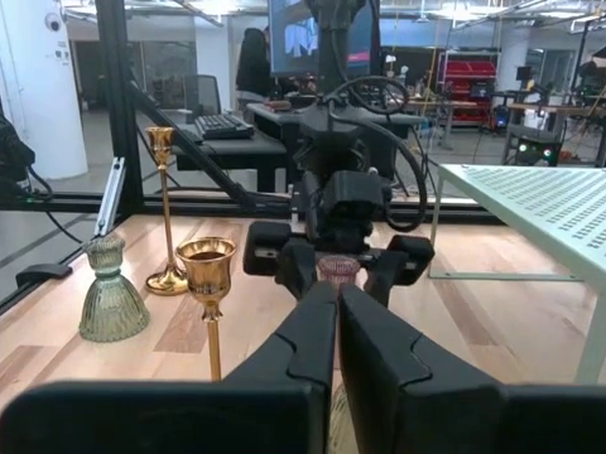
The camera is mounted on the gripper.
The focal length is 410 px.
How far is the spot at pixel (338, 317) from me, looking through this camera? The depth is 9.0cm.
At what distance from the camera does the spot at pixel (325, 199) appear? Estimated at 40.2cm.
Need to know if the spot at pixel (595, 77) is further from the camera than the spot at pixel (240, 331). Yes
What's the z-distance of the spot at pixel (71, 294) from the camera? I'd say 47.6cm.
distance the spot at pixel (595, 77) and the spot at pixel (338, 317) I get 468.6cm.
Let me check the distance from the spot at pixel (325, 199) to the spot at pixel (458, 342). I get 19.7cm.
